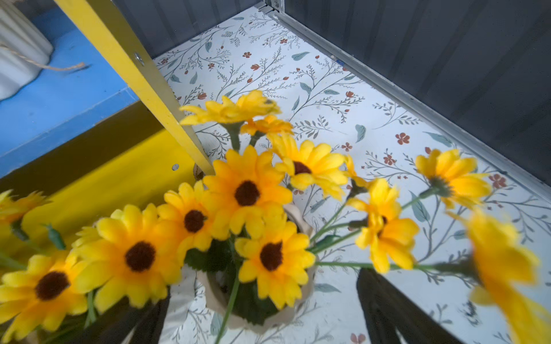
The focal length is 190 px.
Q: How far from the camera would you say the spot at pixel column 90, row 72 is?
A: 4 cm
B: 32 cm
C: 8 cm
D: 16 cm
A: D
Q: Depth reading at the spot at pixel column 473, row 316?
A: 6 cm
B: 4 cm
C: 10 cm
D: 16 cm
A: D
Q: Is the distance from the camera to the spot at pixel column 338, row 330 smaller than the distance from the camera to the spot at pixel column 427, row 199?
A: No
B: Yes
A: B
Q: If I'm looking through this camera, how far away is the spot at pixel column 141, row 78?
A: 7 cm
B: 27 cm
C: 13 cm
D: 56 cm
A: C
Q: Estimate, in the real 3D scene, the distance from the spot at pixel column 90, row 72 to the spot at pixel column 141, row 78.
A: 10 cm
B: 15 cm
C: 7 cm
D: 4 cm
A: C
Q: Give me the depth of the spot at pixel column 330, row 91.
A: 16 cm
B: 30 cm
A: B
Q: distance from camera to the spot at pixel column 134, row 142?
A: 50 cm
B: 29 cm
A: B
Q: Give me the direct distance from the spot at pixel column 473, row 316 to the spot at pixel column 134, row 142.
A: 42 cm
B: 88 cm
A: A
